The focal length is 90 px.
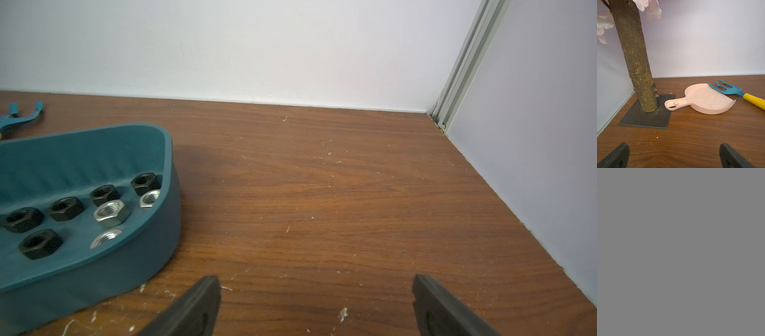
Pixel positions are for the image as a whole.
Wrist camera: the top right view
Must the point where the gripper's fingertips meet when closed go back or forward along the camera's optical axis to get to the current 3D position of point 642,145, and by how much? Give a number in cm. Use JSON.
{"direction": "forward", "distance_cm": 10.7}

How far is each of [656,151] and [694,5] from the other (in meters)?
0.479

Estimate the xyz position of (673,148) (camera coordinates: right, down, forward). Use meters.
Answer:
(-0.016, 0.129, 0.194)

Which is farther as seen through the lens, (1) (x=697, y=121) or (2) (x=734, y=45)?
(2) (x=734, y=45)

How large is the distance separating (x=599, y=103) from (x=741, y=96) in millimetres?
452

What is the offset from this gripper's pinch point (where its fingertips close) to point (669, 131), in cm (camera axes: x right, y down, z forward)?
(-2.1, 5.3, 13.7)

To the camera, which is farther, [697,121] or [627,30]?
[697,121]

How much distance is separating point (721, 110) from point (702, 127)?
72mm

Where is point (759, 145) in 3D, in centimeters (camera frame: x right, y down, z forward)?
(15.5, 11.6, 19.4)

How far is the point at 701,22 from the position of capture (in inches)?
16.52

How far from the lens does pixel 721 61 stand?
1.573 ft

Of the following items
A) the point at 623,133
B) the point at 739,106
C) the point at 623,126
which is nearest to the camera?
the point at 623,133

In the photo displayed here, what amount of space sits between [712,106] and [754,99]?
118 mm

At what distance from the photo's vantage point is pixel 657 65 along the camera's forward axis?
520mm

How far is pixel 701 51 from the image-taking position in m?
0.468

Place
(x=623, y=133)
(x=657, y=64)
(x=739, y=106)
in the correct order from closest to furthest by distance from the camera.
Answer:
(x=623, y=133) < (x=739, y=106) < (x=657, y=64)

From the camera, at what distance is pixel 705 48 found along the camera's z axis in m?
0.463

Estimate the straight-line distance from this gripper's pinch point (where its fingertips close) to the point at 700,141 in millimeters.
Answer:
138

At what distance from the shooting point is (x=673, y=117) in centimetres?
26.3

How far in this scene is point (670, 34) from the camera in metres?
0.450

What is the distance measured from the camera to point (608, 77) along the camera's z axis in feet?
1.027

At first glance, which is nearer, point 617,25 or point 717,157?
point 717,157

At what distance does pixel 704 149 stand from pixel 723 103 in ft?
0.490

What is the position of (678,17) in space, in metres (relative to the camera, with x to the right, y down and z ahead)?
(-0.012, -0.260, 0.418)

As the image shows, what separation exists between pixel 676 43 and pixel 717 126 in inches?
14.77

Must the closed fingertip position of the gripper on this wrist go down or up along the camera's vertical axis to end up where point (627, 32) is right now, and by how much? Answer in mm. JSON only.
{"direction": "up", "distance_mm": 162}

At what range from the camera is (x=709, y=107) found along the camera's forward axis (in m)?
0.280
